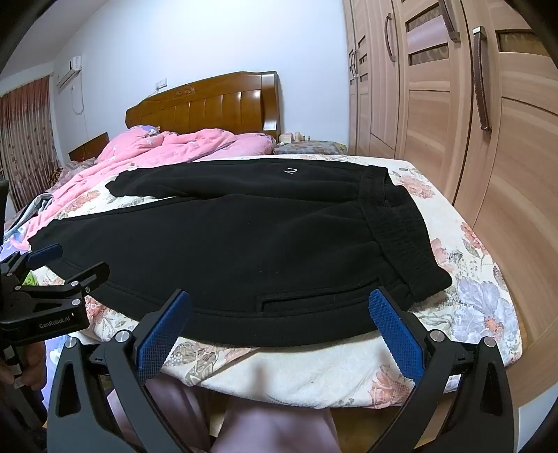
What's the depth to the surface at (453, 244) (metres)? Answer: 0.234
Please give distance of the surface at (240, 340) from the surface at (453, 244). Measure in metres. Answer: 0.299
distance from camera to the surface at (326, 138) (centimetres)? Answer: 184.6
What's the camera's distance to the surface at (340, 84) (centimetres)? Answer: 152.7
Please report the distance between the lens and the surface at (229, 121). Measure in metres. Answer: 1.697
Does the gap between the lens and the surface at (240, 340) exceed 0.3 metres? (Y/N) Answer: N
